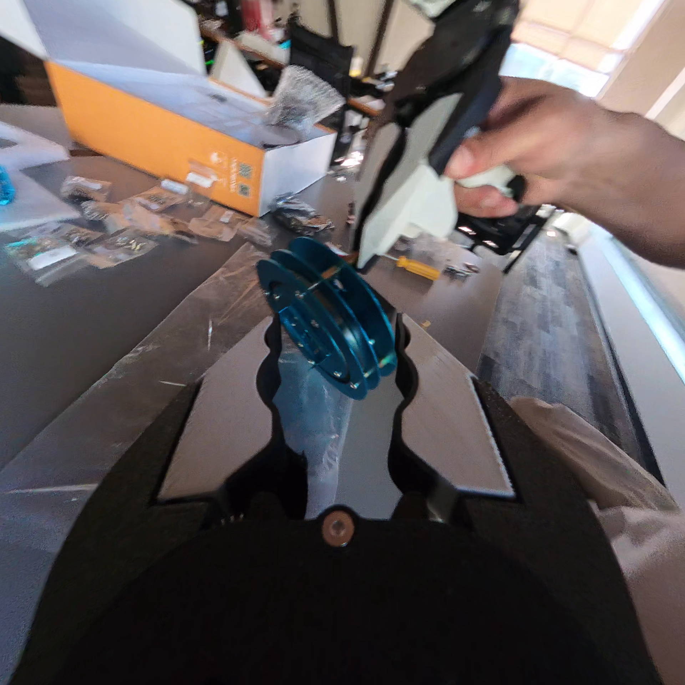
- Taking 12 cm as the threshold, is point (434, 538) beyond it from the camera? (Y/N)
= N
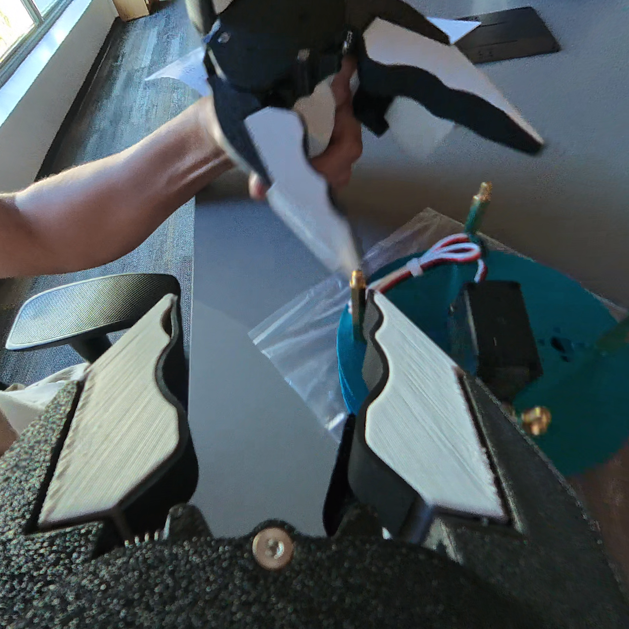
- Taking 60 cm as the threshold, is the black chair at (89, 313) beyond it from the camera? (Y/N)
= N
